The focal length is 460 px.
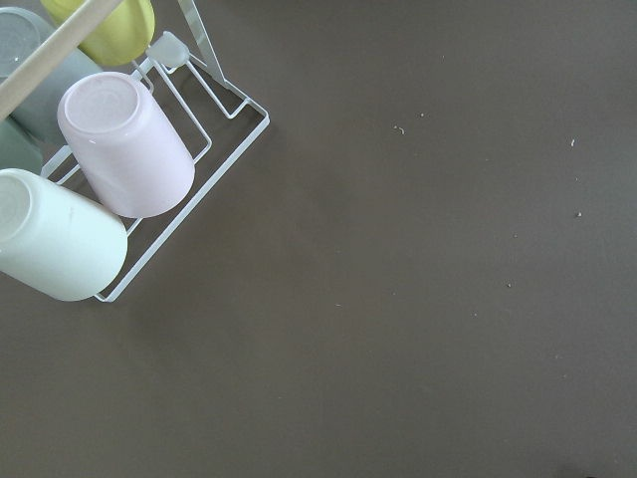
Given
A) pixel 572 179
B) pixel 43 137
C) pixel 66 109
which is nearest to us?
pixel 66 109

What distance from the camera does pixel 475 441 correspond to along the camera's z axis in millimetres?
392

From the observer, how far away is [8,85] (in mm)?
265

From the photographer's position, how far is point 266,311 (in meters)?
0.412

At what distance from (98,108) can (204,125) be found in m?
0.170

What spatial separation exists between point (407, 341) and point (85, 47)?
34.8cm

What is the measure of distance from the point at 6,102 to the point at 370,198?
0.286 metres

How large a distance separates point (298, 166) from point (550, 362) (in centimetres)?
28.7

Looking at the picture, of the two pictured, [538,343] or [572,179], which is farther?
[572,179]

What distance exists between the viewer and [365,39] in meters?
0.464

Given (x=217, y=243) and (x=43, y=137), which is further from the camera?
(x=217, y=243)

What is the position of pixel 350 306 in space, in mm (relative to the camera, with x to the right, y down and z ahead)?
(28, 58, 413)

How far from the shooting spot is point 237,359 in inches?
15.88

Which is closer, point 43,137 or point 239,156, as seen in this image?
point 43,137

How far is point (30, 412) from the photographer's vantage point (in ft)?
1.292

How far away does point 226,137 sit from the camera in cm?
44.1

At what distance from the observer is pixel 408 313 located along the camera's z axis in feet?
1.353

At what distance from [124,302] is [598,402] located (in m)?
0.424

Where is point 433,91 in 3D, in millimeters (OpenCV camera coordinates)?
(112, -148, 454)

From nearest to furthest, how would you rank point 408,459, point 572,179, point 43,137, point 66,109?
point 66,109 → point 43,137 → point 408,459 → point 572,179

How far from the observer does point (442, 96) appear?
0.453 metres

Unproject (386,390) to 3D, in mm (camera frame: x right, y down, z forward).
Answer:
(58, 129, 399)

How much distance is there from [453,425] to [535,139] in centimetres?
27.6
